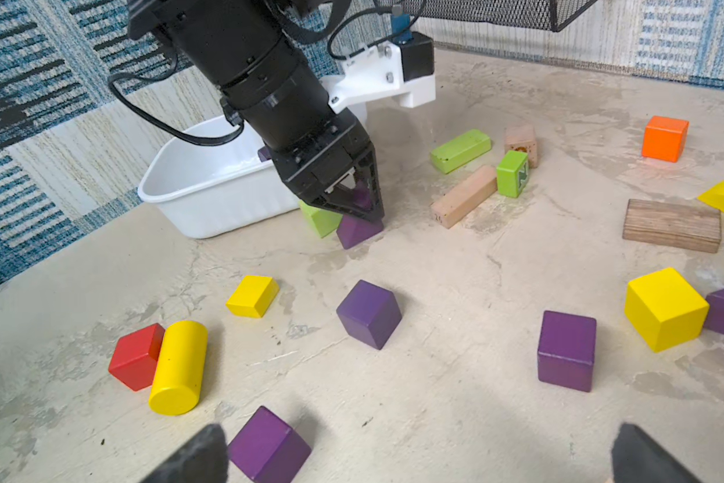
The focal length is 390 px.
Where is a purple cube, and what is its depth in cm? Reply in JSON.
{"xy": [271, 452], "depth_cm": 21.4}
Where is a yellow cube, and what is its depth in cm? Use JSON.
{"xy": [666, 306], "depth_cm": 22.4}
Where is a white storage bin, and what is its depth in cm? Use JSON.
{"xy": [216, 190], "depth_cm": 38.0}
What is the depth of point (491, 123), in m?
0.47
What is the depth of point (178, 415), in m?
0.28
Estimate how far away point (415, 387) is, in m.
0.25
